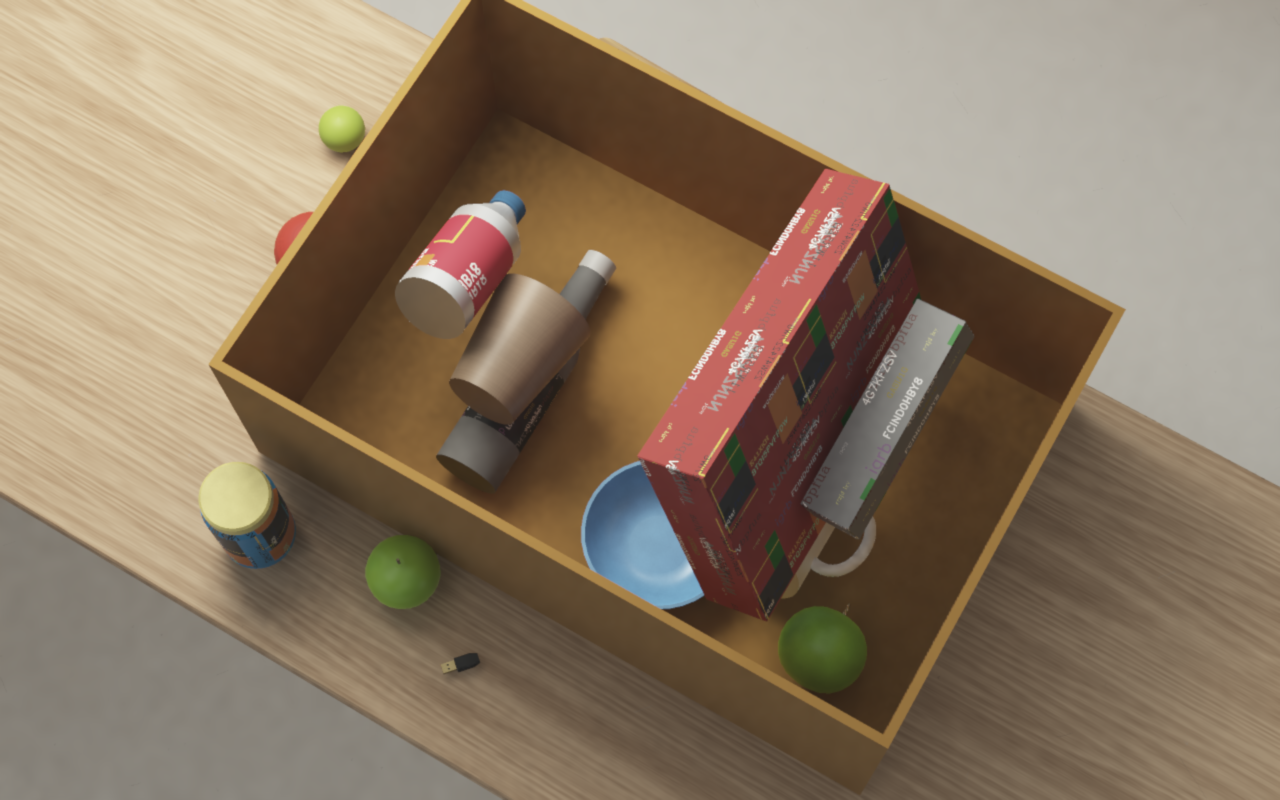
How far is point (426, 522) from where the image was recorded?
170.2 centimetres

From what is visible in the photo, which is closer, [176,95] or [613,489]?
[613,489]

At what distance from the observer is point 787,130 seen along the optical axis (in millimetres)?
2741

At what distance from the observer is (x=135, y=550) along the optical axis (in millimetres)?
1799

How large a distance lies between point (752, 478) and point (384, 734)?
3.458 feet

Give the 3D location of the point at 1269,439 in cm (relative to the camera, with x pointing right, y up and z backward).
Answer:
(78.6, -4.9, -259.2)

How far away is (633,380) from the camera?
184.6 centimetres

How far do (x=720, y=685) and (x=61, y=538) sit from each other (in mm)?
1205

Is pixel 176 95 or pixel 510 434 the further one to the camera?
pixel 176 95

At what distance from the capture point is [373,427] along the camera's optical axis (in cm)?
183.2

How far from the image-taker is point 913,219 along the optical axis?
1676 mm

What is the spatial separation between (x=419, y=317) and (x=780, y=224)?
339 millimetres

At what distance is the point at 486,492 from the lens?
180.4 cm

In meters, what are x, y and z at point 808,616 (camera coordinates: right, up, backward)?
(0.139, -0.178, -1.708)

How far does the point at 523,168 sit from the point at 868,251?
0.425 m

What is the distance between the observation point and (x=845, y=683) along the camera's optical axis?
1.704m

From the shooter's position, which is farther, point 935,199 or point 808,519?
point 935,199

